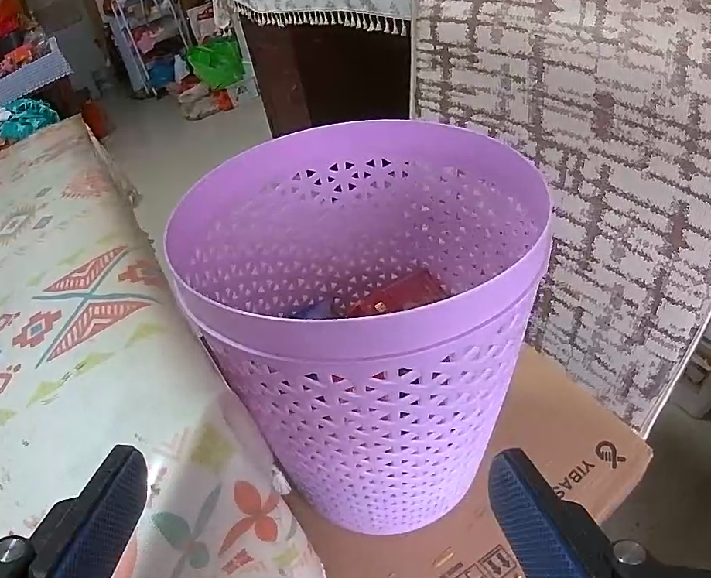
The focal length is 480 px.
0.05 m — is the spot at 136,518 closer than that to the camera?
Nope.
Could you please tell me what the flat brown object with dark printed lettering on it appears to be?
It appears to be a cardboard box or a piece of cardboard packaging.
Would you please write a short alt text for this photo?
A purple plastic basket with triangular holes stands on brown cardboard beside a surface covered in patterned fabric, with gripper fingers at the bottom edge.
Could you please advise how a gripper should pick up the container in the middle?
Please grip its rim with one finger inside and one outside, then lift it slowly and keep it upright so the contents don't spill.
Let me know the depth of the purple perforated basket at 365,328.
0.170 m.
